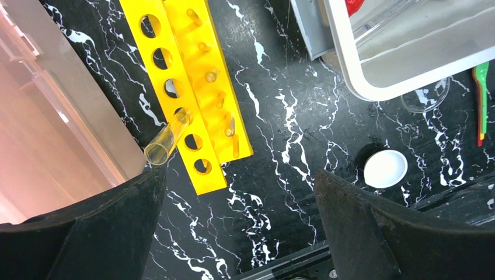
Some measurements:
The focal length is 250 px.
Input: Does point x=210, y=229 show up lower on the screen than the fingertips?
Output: yep
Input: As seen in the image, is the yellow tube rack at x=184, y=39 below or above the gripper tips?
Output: above
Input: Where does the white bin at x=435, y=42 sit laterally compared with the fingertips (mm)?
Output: right: 218 mm
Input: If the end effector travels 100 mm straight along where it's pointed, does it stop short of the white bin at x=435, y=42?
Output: yep
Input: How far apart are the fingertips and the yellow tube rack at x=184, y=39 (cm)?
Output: 23.8 cm
